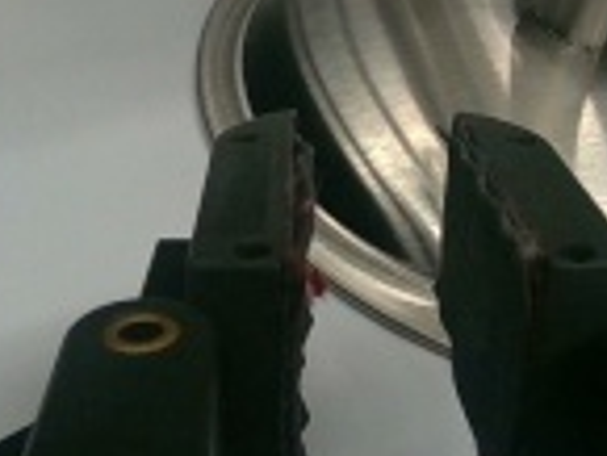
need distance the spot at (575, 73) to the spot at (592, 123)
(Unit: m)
0.012 m
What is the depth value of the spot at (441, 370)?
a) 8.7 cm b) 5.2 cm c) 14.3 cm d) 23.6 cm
c
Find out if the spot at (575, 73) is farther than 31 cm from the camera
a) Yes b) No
b
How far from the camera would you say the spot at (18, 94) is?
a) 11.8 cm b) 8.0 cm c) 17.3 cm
c
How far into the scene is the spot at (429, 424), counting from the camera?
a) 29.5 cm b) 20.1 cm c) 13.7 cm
c
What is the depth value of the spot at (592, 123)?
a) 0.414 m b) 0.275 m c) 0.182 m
c
